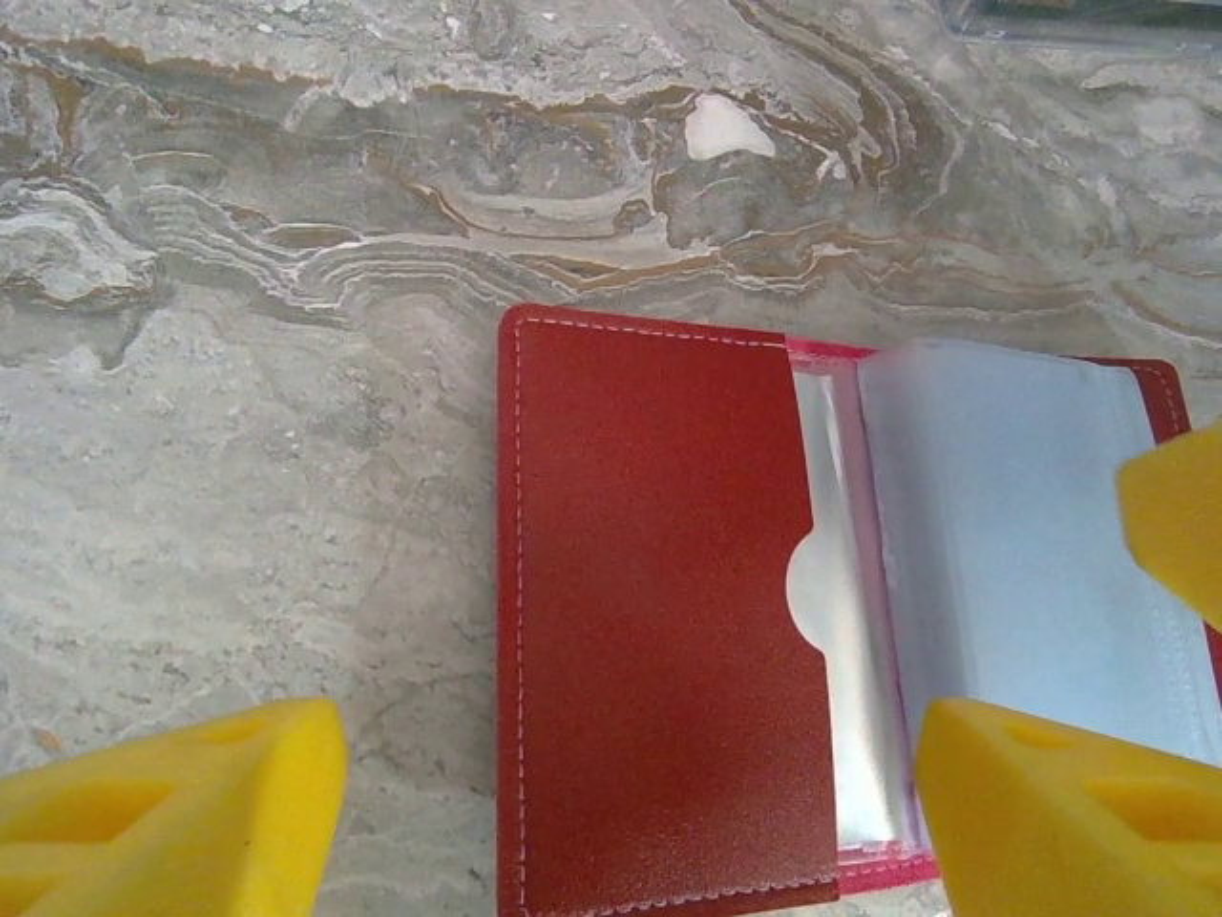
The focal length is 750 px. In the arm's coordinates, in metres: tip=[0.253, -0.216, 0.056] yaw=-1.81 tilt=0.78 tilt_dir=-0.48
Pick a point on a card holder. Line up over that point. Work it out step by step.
Card holder: pixel (659, 610)
Spot straight below the gripper: (588, 731)
Error right in the image ≈ 0.012 m
Error up in the image ≈ 0.020 m
Image right, in the arm's axes = (cos(yaw), sin(yaw)) = (cos(-1.81), sin(-1.81)) = (-0.237, -0.972)
Image up, in the arm's axes = (-sin(yaw), cos(yaw)) = (0.972, -0.237)
Move = error right × image right + error up × image up = 0.012 × (-0.237, -0.972) + 0.020 × (0.972, -0.237) = (0.017, -0.016) m
Target = tip + move = (0.253, -0.216) + (0.017, -0.016) = (0.270, -0.232) m
Length of the move = √(0.017² + (-0.016)²) = 0.023 m
Lined up to begin with (within 0.02 m)? 0.023 ≥ 0.02, so no
